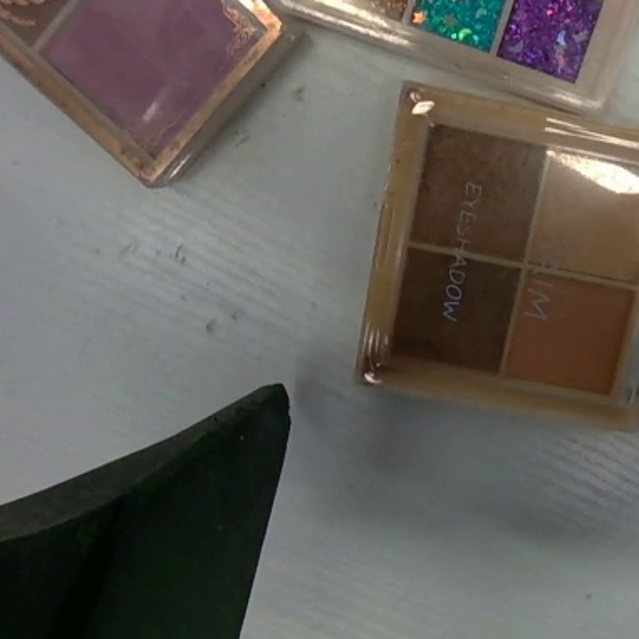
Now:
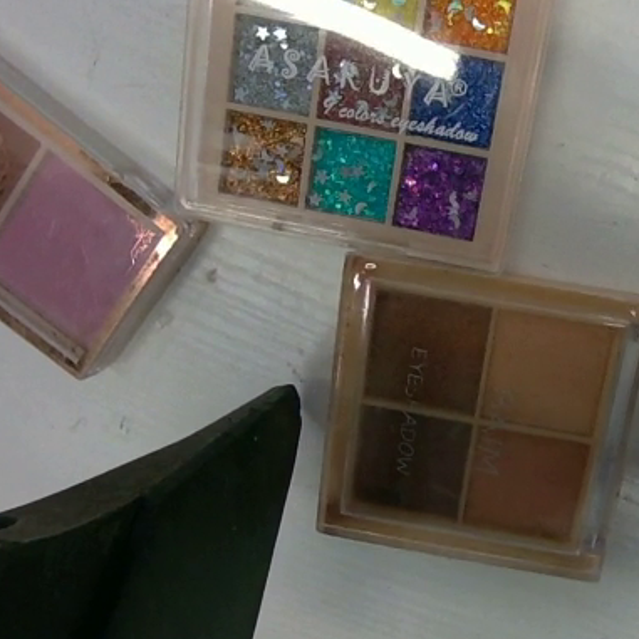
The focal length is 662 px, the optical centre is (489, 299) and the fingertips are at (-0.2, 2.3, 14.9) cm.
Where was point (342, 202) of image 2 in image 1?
[447, 25]
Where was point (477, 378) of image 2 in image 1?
[528, 221]
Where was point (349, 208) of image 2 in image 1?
[453, 33]
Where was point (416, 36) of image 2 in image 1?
out of view
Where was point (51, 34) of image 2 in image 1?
out of view
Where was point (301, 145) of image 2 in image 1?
out of view
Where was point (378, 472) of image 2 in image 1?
[422, 319]
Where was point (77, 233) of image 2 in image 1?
[163, 23]
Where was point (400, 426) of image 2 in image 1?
[448, 268]
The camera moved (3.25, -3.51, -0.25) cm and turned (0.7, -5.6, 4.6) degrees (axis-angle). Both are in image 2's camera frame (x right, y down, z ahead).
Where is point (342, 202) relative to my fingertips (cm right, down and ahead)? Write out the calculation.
Match in image 1: (447, 25)
Lens distortion: small
Without the rotation = (447, 25) rotated by (-0.7, 5.6, -4.6) degrees = (490, 37)
Disparity in y = 37 − 202 = -165 px
Pixels from centre = 37 − 299 = -262 px
Depth = (focal length × move down − pixels from centre × move ahead) ÷ disparity = (662 × (-3.51) − (-262) × (-0.25)) ÷ (-165) = (-2323.62 − 65.5) ÷ (-165) = -2389.12 ÷ (-165) = 14.5 cm
Right of the camera = (x − centre x) × depth ÷ focal length = (342 − 489) × 14.5 ÷ 662 = -3.2 cm
Down from the camera = (y − centre y) × depth ÷ focal length = (202 − 299) × 14.5 ÷ 662 = -2.1 cm
From the fingertips = (right, down, depth) − fingertips = (-3.2, -2.1, 14.5) − (-0.2, 2.3, 14.9) = (-3.0, -4.4, -0.4) cm
Between the fingers? no
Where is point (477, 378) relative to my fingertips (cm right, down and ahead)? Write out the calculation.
Match in image 1: (528, 221)
Lens distortion: small
Without the rotation = (528, 221) rotated by (-0.7, 5.6, -4.6) degrees = (587, 223)
Disparity in y = 223 − 378 = -155 px
Pixels from centre = 223 − 299 = -76 px
Depth = (focal length × move down − pixels from centre × move ahead) ÷ disparity = (662 × (-3.51) − (-76) × (-0.25)) ÷ (-155) = (-2323.62 − 19) ÷ (-155) = -2342.62 ÷ (-155) = 15.1 cm
Right of the camera = (x − centre x) × depth ÷ focal length = (477 − 489) × 15.1 ÷ 662 = -0.3 cm
Down from the camera = (y − centre y) × depth ÷ focal length = (378 − 299) × 15.1 ÷ 662 = 1.8 cm
From the fingertips = (right, down, depth) − fingertips = (-0.3, 1.8, 15.1) − (-0.2, 2.3, 14.9) = (-0.1, -0.5, 0.2) cm
Between the fingers? maybe
